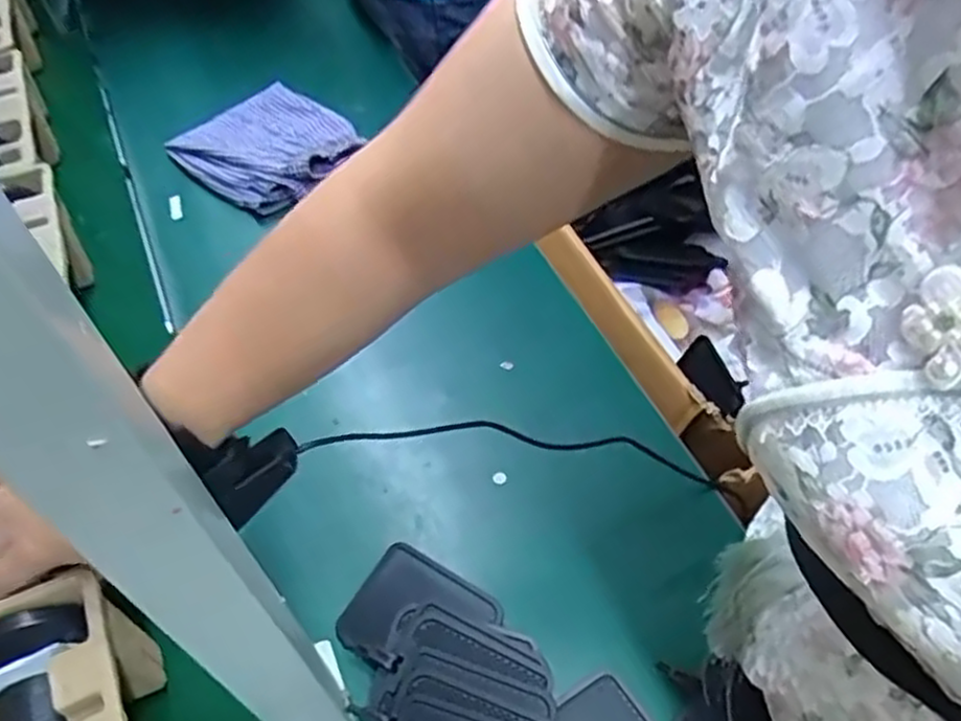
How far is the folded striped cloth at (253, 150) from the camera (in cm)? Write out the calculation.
Edge pixels: (211, 191), (315, 100)
Actual size ~ 15.0 cm
Size in the image = sqrt((315 - 211)**2 + (191 - 100)**2) = 138 px
Focal length ~ 770 px
Distance from the camera = focal length * actual size / size in the image = 770 * 15.0 / 138 = 83.7 cm
